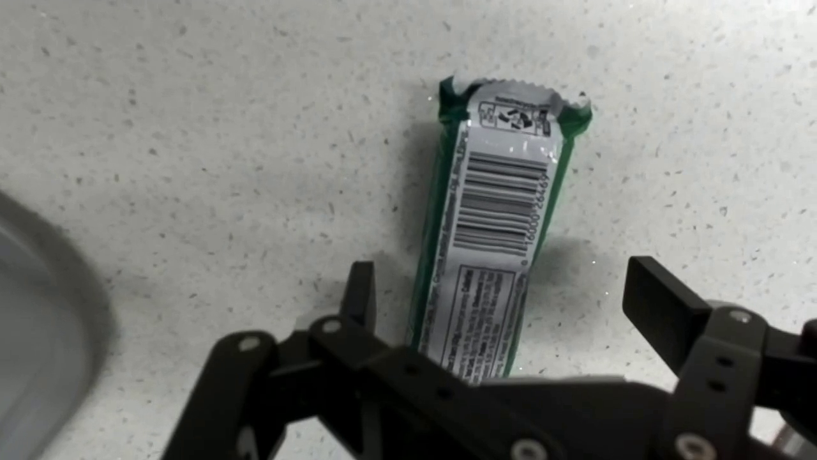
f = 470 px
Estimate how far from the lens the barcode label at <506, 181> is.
Its depth is about 14.6 cm.

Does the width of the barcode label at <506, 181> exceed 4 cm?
No

